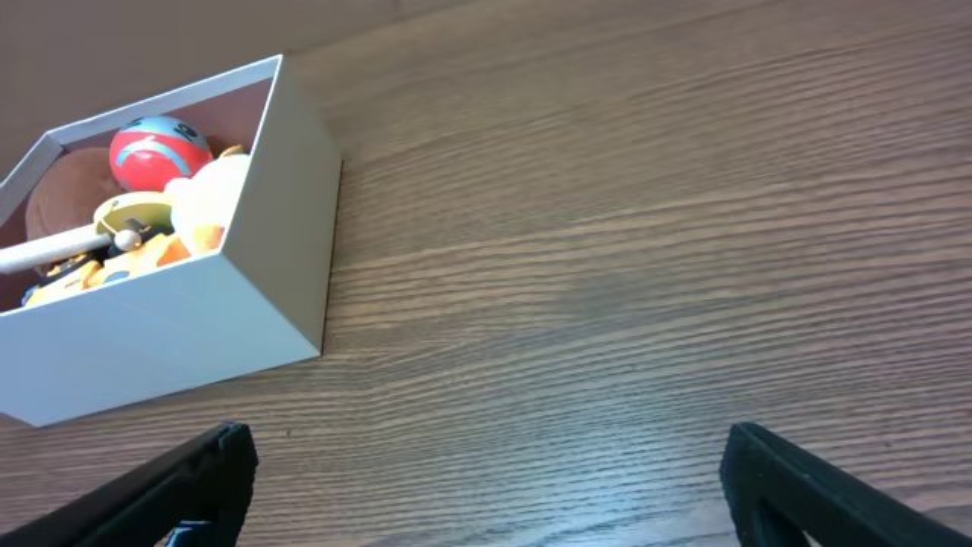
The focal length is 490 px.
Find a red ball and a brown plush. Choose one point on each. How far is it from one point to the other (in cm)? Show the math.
Red ball: at (160, 152), depth ~ 31.2 cm
Brown plush: at (76, 187), depth ~ 31.4 cm
Gap in the image plane ~ 6.0 cm
Depth gap = 31.4 - 31.2 = 0.2 cm
Distance = sqrt(gap in the image plane**2 + depth gap**2) = sqrt(6.0**2 + 0.2**2) = 6.0 cm
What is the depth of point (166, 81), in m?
0.622
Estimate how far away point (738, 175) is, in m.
0.284
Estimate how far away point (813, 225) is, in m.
0.250
